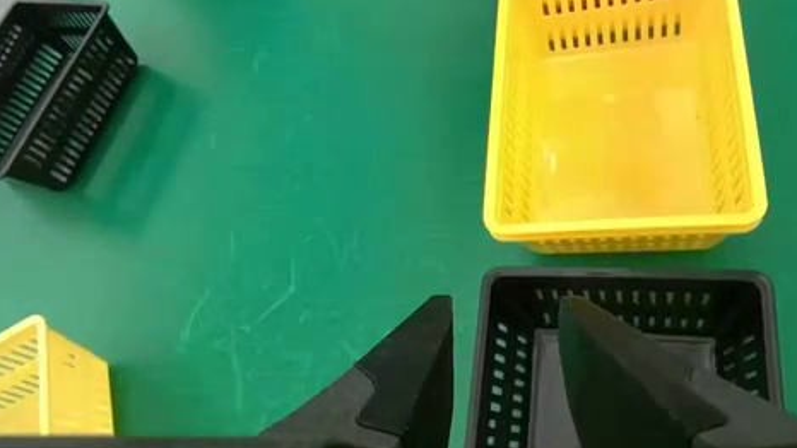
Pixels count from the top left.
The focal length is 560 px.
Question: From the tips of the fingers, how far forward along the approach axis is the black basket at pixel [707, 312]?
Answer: Around 11.7 cm forward.

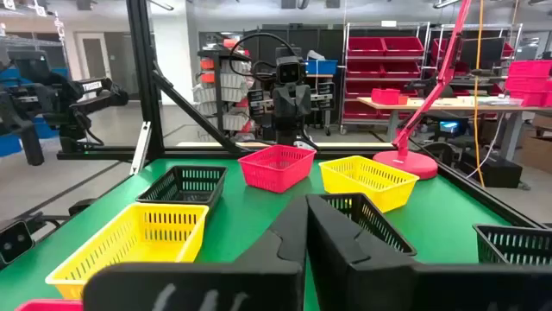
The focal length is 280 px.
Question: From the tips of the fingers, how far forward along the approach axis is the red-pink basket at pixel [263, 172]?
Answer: Around 41.1 cm forward.

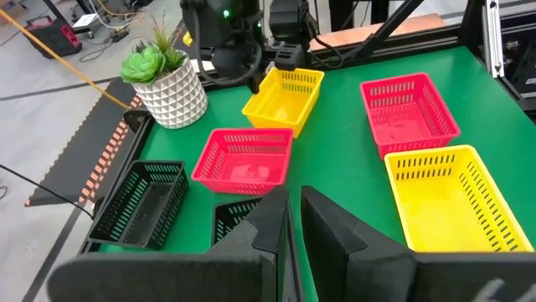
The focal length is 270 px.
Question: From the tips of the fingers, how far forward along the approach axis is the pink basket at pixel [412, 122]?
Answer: Around 37.3 cm forward.

